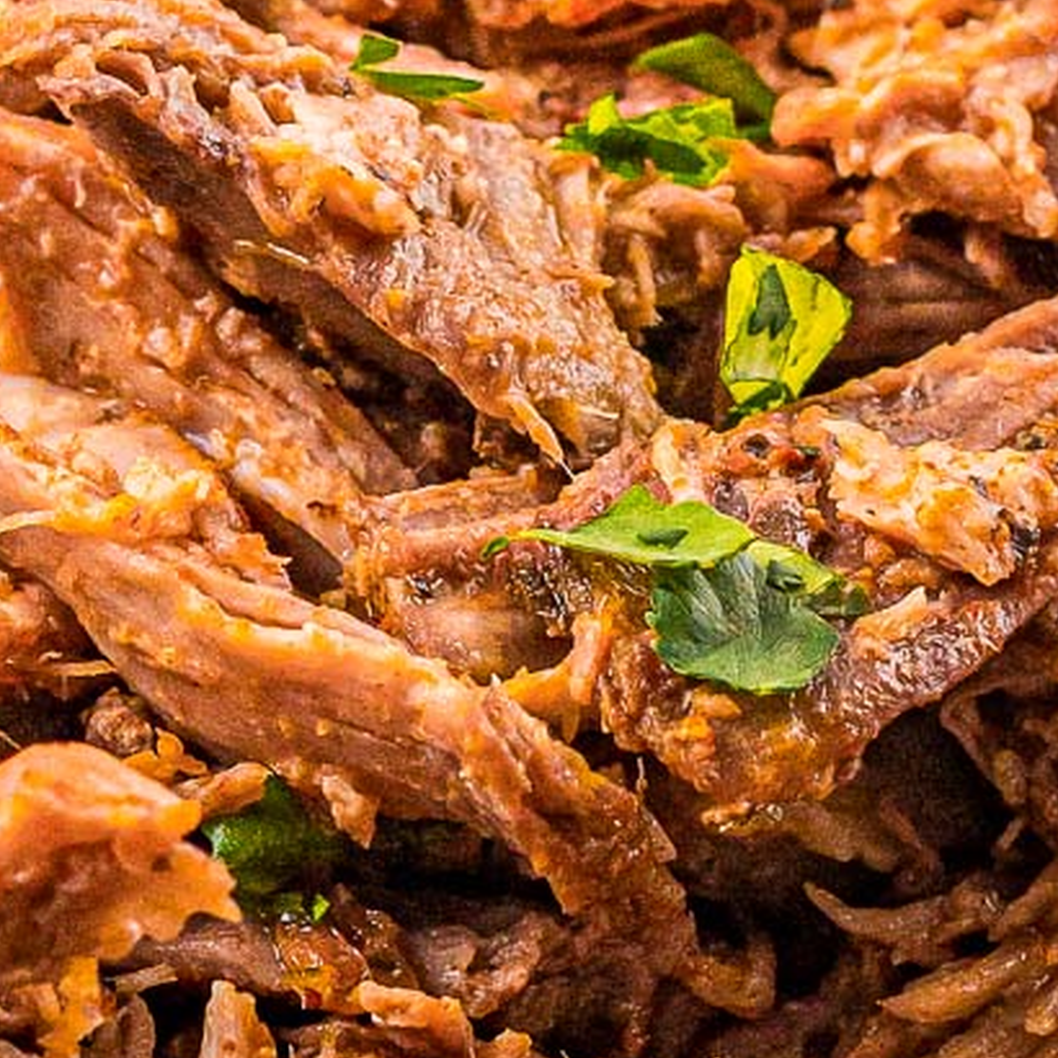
Is the chopped parsley garnish near (x=716, y=592)'s width under 2.3cm? (yes/no)
yes
How far back from the lens is the chopped parsley garnish near (x=716, y=592)? Round it.
approximately 56cm
